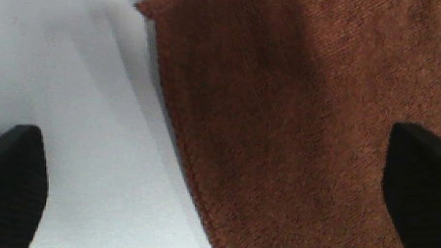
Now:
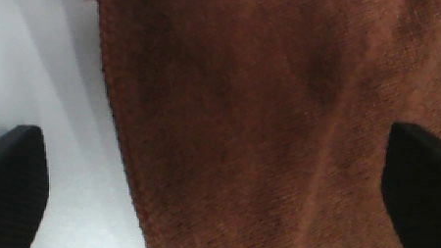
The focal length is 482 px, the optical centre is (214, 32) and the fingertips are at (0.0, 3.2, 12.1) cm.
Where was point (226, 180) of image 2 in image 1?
[272, 171]
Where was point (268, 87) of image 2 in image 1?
[300, 81]
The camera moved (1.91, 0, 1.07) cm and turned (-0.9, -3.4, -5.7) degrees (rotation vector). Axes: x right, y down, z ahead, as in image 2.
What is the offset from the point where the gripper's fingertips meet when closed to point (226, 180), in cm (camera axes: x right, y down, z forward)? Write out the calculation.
Same point in image 1: (272, 171)
Lens distortion: small
With the camera's turn undone = (272, 171) rotated by (0.9, 3.4, 5.7) degrees = (287, 170)
Disparity in x = 287 - 226 = 61 px
Pixels from centre = 287 - 214 = 73 px
Depth = (focal length * move right - pixels from centre * move ahead) / disparity = (482 * 1.91 - 73 * 1.07) / 61 = (920.62 - 78.11) / 61 = 842.51 / 61 = 13.8 cm
Right of the camera = (x - centre x) * depth / focal length = (226 - 214) * 13.8 / 482 = 0.3 cm
Down from the camera = (y - centre y) * depth / focal length = (180 - 32) * 13.8 / 482 = 4.2 cm
From the fingertips = (right, down, depth) - fingertips = (0.3, 4.2, 13.8) - (0.0, 3.2, 12.1) = (0.3, 1.0, 1.7) cm
Between the fingers? maybe
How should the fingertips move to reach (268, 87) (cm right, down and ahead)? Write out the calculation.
Same point in image 1: (300, 81)
Lens distortion: small
With the camera's turn undone = (300, 81) rotated by (0.9, 3.4, 5.7) degrees = (325, 84)
Disparity in x = 325 - 268 = 57 px
Pixels from centre = 325 - 214 = 111 px
Depth = (focal length * move right - pixels from centre * move ahead) / disparity = (482 * 1.91 - 111 * 1.07) / 57 = (920.62 - 118.77) / 57 = 801.85 / 57 = 14.1 cm
Right of the camera = (x - centre x) * depth / focal length = (268 - 214) * 14.1 / 482 = 1.6 cm
Down from the camera = (y - centre y) * depth / focal length = (87 - 32) * 14.1 / 482 = 1.6 cm
From the fingertips = (right, down, depth) - fingertips = (1.6, 1.6, 14.1) - (0.0, 3.2, 12.1) = (1.6, -1.6, 2.0) cm
Between the fingers? no
